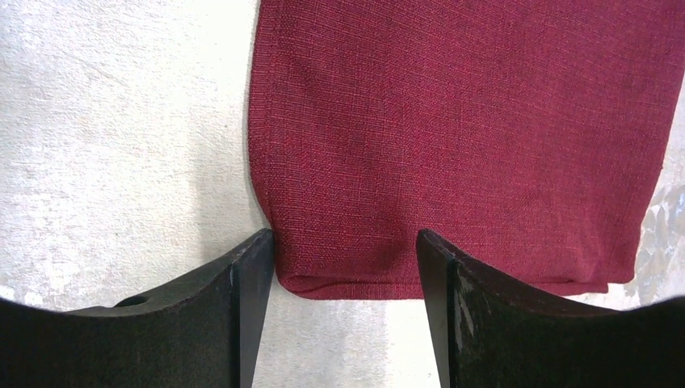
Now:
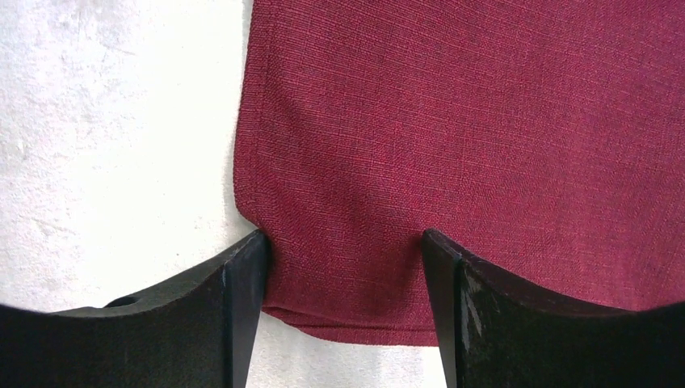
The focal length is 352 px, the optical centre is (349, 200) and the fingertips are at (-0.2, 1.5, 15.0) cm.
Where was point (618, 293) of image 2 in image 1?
[587, 242]
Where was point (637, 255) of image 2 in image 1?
[600, 207]
